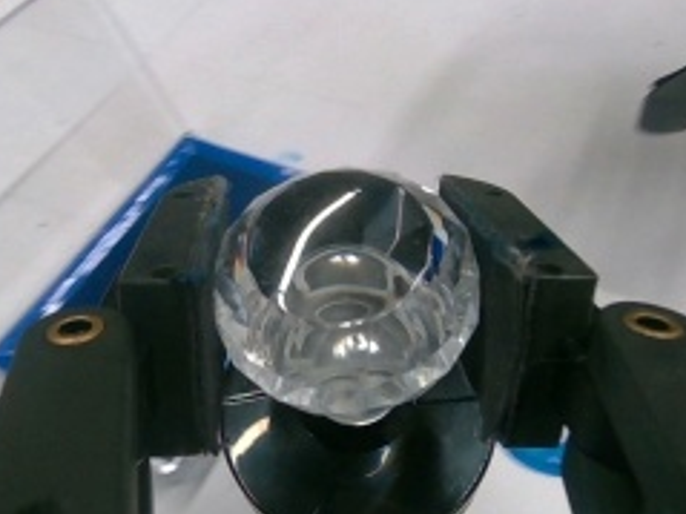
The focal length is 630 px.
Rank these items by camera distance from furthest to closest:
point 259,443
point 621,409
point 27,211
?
point 27,211, point 259,443, point 621,409

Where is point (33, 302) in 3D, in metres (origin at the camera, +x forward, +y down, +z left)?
(0.252, 0.019, 0.130)

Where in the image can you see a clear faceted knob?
(345,288)

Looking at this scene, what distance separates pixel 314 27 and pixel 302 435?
312 mm

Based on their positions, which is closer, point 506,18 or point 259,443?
point 259,443

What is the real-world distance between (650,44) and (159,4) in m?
0.29

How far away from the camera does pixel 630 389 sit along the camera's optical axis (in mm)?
70

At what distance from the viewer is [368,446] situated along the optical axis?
10.2 centimetres

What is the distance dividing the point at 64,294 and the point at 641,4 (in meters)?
0.35

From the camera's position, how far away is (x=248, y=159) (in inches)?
11.02

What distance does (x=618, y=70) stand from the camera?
33.4cm

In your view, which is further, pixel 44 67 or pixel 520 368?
pixel 44 67

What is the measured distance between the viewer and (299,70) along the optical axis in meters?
0.34

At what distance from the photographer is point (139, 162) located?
0.995 feet

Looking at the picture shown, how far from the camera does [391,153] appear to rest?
0.30 m

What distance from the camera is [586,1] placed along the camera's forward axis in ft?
1.23

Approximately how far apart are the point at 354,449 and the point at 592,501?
0.04m

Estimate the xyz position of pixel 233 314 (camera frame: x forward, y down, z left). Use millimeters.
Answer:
(86, 8, 15)
